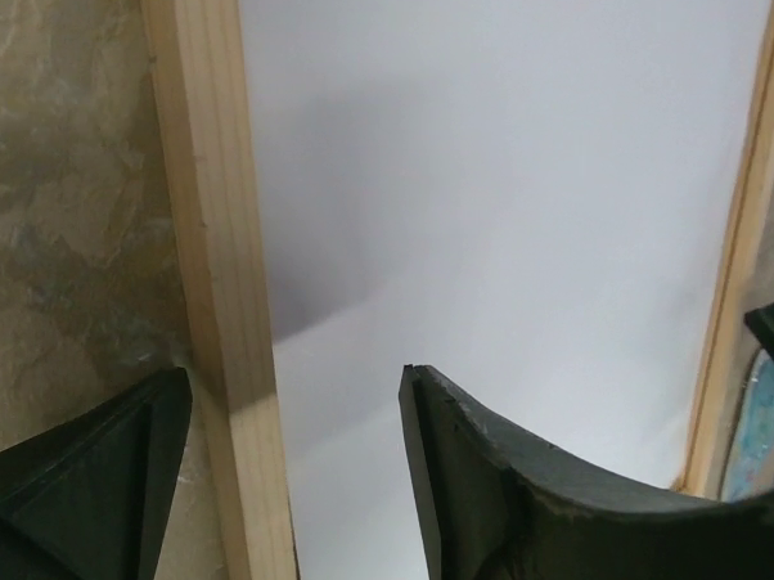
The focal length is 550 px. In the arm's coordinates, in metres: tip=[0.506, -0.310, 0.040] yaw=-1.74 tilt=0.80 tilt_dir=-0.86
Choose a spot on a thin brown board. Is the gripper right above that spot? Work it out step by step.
Thin brown board: pixel (253, 529)
Where the gripper would land: (289, 373)
Offset right in the image ≈ -0.011 m
Offset up in the image ≈ -0.046 m
Image right, in the arm's axes = (cos(yaw), sin(yaw)) = (cos(-1.74), sin(-1.74)) = (-0.168, -0.986)
Image up, in the arm's axes = (-sin(yaw), cos(yaw)) = (0.986, -0.168)
Move = offset right × image right + offset up × image up = -0.011 × (-0.168, -0.986) + (-0.046) × (0.986, -0.168) = (-0.044, 0.019) m
New position = tip + move = (0.506, -0.310) + (-0.044, 0.019) = (0.462, -0.291) m
Length of the move = √((-0.044)² + 0.019²) = 0.048 m
Lined up (within 0.02 m)? 0.048 ≥ 0.02, so no
